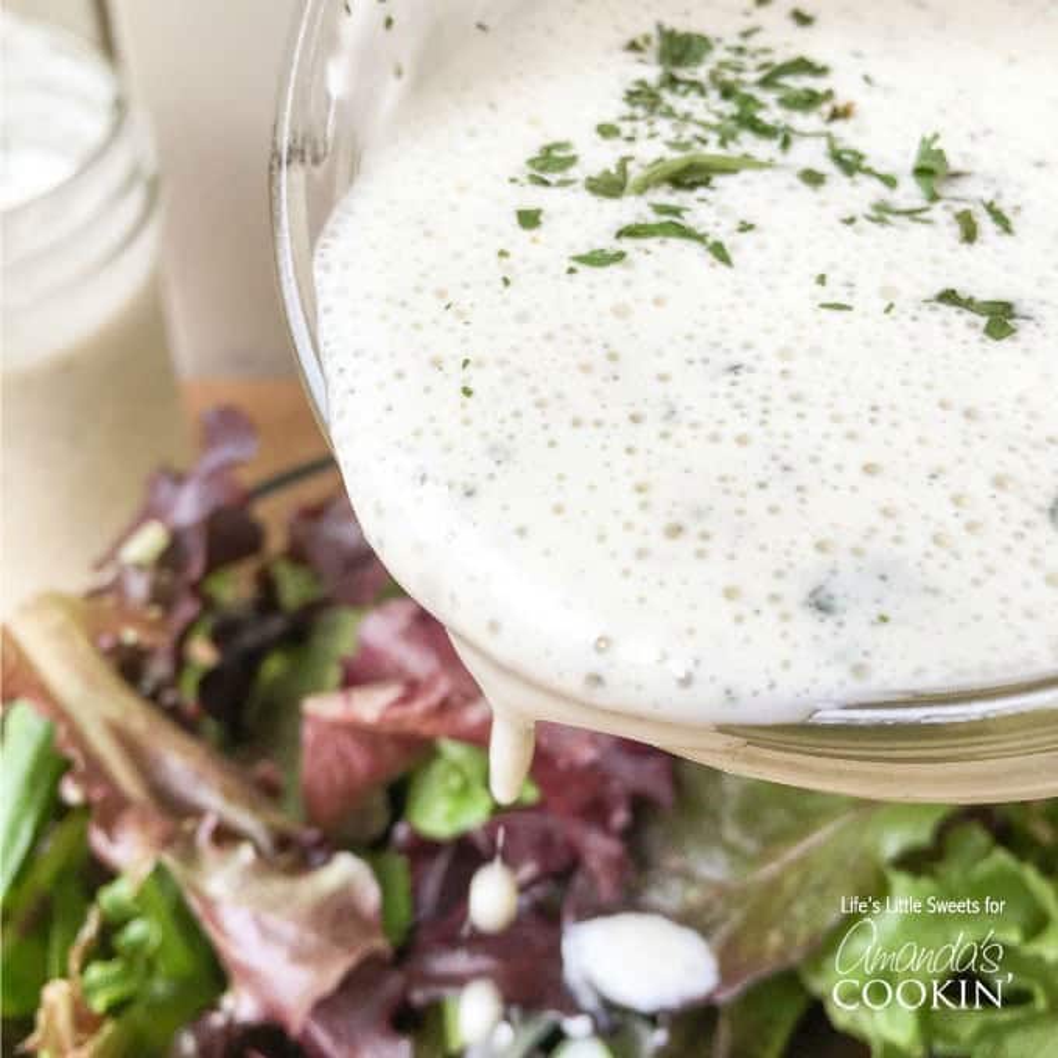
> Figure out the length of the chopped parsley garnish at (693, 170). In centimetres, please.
1.2
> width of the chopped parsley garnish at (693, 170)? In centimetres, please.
0.3
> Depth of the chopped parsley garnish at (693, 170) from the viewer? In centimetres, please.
21.5
